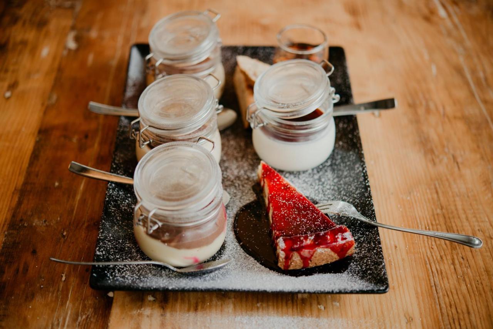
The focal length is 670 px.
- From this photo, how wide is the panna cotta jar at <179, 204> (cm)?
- ~6.9 centimeters
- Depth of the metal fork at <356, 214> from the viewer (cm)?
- ~57.1 centimeters
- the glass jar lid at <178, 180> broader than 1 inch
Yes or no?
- Yes
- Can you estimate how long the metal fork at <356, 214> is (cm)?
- ~14.4 centimeters
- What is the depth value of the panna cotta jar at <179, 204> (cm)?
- ~50.5 centimeters
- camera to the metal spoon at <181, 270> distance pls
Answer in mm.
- ~534 millimeters
